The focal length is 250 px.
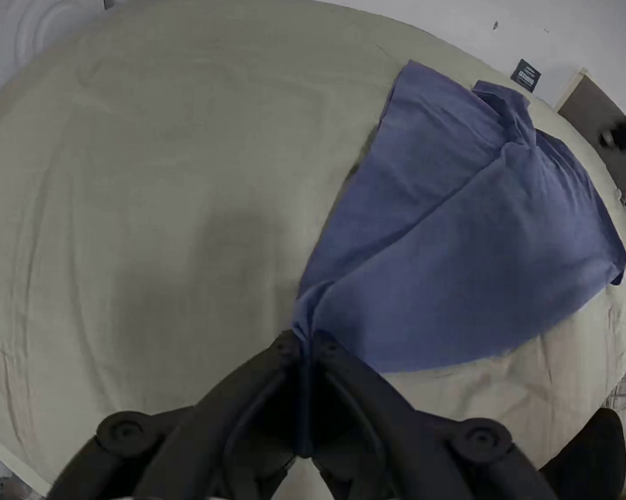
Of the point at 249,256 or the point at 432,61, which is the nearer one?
the point at 249,256

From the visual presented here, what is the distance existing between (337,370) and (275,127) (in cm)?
17.8

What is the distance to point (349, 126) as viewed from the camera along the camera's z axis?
20.2 centimetres

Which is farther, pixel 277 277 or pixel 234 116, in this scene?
pixel 234 116

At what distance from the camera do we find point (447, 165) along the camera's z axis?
8.07 inches

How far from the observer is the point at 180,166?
15.1 cm

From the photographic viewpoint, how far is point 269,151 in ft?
0.563

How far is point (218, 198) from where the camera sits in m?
0.148

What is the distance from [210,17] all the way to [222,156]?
42.2 centimetres

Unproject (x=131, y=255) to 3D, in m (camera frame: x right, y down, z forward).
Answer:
(-0.106, 0.005, 0.121)

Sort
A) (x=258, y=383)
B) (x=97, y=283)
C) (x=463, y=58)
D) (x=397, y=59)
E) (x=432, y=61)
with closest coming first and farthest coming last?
(x=258, y=383) < (x=97, y=283) < (x=397, y=59) < (x=432, y=61) < (x=463, y=58)

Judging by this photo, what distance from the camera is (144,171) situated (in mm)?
143

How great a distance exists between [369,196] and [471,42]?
115.1 cm

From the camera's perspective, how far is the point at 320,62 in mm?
254

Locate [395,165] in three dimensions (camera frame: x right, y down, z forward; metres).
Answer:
(0.068, -0.069, 0.190)

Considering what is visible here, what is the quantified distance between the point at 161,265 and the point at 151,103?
0.163 meters

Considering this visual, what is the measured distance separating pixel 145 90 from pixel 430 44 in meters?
0.755

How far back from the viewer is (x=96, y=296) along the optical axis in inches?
4.18

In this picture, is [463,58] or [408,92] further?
[463,58]

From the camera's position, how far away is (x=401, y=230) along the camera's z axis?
0.167 meters

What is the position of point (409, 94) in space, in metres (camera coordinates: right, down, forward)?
(0.116, -0.183, 0.244)

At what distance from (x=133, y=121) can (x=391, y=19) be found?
962 mm

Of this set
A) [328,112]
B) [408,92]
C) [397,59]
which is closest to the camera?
[328,112]
